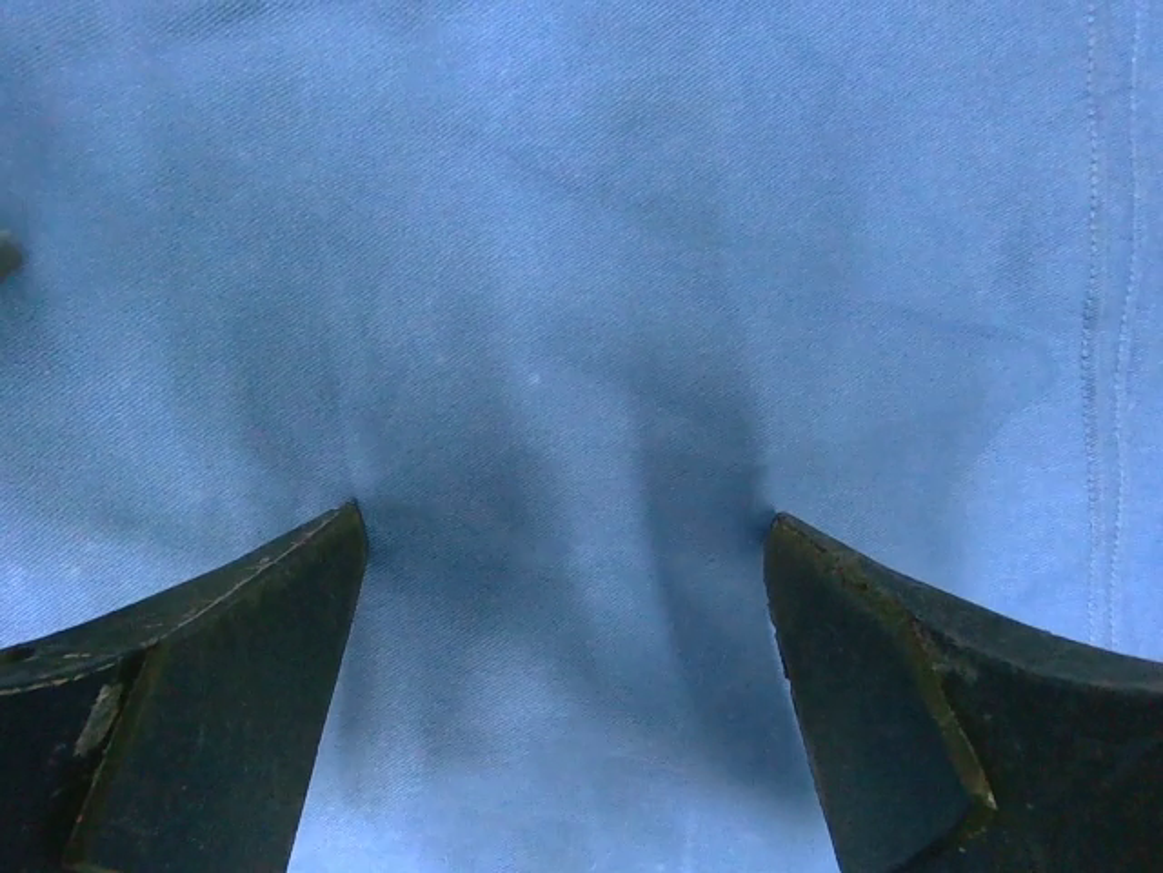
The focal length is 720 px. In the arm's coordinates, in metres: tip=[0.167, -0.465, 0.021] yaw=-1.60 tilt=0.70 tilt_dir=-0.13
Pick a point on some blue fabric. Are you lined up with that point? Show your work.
Blue fabric: pixel (575, 286)
Going straight down, the gripper lands at: (559, 531)
Gap right in the image ≈ 0.003 m
Gap up in the image ≈ 0.050 m
Image right, in the arm's axes = (cos(yaw), sin(yaw)) = (cos(-1.60), sin(-1.60)) = (-0.029, -1.000)
Image up, in the arm's axes = (-sin(yaw), cos(yaw)) = (1.000, -0.029)
Move = gap right × image right + gap up × image up = 0.003 × (-0.029, -1.000) + 0.050 × (1.000, -0.029) = (0.050, -0.004) m
Goal = tip + move = (0.167, -0.465) + (0.050, -0.004) = (0.217, -0.469) m
Length of the move = √(0.050² + (-0.004)²) = 0.050 m
Lined up (within 0.02 m)? 0.050 ≥ 0.02, so no
